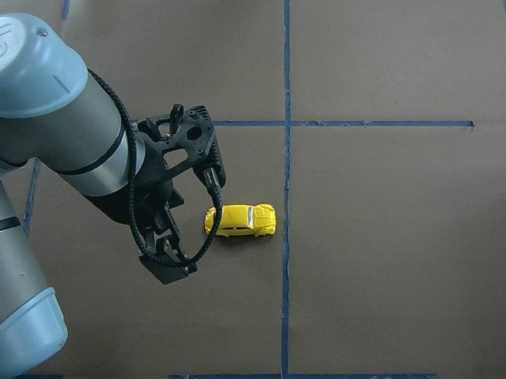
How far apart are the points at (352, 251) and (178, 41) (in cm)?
47.7
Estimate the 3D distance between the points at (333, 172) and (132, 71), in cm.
39.1
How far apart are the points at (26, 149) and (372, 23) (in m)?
0.728
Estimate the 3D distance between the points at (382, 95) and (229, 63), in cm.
27.1
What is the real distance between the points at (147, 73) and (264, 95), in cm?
20.6
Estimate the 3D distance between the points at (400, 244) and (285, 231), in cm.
17.9
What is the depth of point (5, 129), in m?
0.358
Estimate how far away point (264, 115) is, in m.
0.900
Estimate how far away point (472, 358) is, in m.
0.768
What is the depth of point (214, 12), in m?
0.977
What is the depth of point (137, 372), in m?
0.758
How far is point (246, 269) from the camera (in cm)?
81.2
